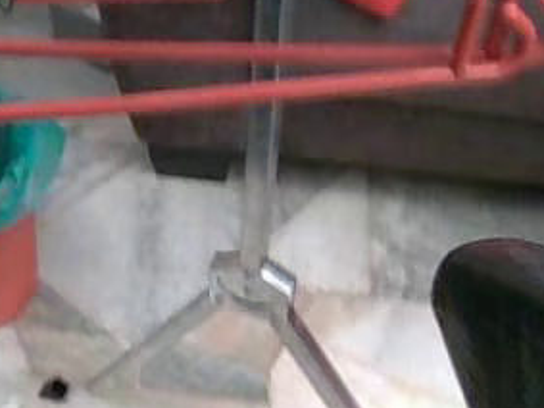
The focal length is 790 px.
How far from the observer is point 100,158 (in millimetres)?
1233

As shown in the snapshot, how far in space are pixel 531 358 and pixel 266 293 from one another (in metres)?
0.624

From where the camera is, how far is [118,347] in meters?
0.982

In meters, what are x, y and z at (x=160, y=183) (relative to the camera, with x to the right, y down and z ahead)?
(-0.175, -0.032, 1.204)

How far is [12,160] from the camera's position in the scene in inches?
36.04

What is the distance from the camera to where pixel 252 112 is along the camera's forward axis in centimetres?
62.1

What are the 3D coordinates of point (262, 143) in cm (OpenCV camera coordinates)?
(-0.9, -4.9, 63.6)

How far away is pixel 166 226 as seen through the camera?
3.733 feet

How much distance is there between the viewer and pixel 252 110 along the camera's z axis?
2.037 ft

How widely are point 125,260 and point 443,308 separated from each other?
100.8 centimetres

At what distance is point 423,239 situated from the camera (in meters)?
1.156

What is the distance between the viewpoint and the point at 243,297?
2.346ft

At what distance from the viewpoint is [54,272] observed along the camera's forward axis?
106.0 cm

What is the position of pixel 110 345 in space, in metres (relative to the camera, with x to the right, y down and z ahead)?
(-0.208, 0.183, 0.983)

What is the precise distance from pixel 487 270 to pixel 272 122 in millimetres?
535

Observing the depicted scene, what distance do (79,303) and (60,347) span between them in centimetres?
7.5
